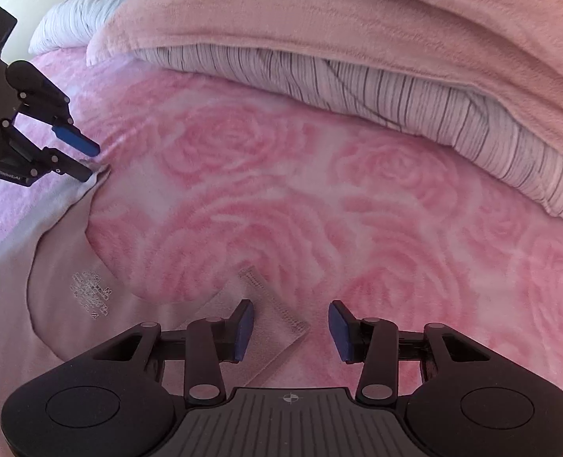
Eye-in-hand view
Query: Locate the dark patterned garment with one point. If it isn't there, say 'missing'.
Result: missing
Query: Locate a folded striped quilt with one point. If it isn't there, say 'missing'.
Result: (409, 94)
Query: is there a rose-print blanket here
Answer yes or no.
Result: yes
